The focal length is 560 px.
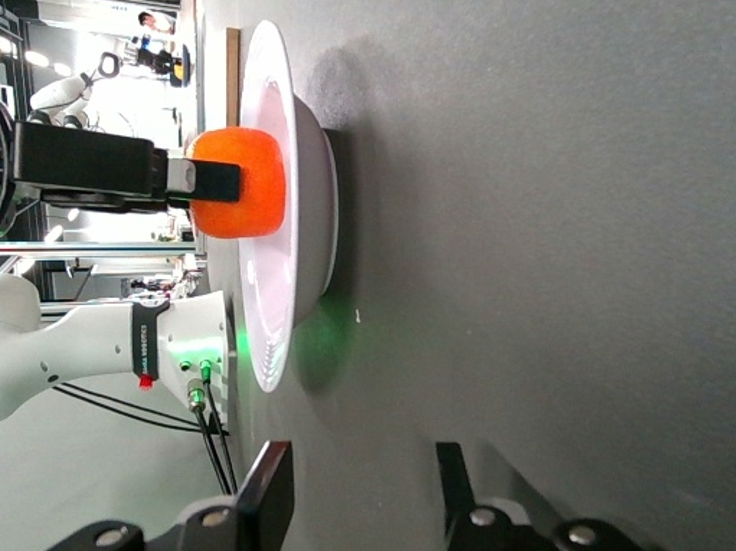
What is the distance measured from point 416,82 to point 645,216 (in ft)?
0.40

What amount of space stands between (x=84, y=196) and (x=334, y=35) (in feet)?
0.52

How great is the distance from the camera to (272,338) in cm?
33.7

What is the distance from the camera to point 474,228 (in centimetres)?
17.1

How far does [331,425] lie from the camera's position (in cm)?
32.8

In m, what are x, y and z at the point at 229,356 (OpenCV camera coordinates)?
(-0.213, 0.125, 0.867)

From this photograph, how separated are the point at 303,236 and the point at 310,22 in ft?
0.55

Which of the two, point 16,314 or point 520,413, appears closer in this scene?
point 520,413

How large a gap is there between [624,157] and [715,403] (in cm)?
5.1

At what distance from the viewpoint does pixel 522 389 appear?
14.9cm

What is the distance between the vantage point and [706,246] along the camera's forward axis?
9.6cm

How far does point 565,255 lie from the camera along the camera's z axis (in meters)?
0.13

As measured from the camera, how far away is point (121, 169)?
0.29 meters

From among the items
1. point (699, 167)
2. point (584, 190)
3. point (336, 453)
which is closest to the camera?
point (699, 167)

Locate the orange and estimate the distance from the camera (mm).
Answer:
(264,199), 326 mm

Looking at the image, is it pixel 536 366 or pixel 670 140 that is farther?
pixel 536 366

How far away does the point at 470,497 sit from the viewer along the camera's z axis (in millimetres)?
128

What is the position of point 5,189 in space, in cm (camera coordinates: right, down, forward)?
(-18.3, -4.4, 28.6)
